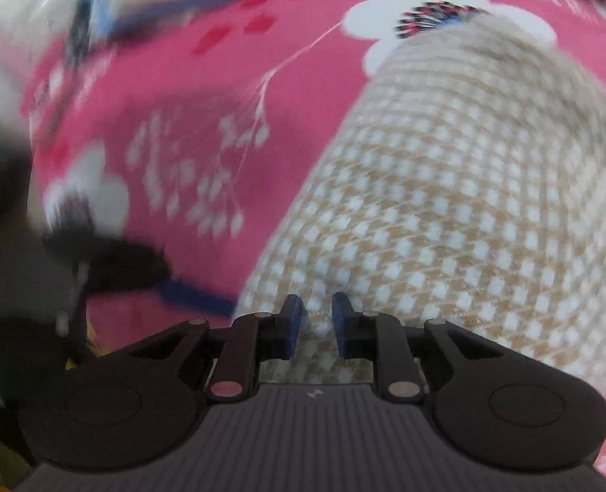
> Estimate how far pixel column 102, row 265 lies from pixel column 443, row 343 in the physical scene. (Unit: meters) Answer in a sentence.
Taking depth into account, pixel column 443, row 343 and pixel column 102, row 265 are 0.182 metres apart.
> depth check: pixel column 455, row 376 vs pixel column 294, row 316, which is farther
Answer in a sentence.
Between pixel column 455, row 376 and pixel column 294, row 316, the one lying at greater depth is pixel column 294, row 316.
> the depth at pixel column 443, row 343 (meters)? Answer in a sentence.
Measured from the camera, pixel column 443, row 343 is 0.074 metres away.
